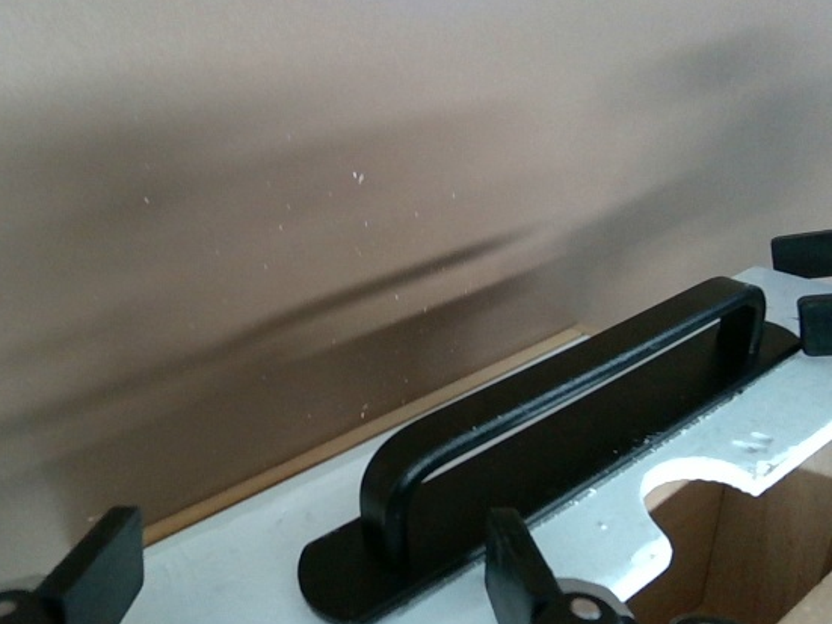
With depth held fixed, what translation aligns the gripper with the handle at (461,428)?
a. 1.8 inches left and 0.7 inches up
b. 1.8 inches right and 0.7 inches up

b.

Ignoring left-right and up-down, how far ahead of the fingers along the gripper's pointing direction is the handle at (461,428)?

1.0 inches.

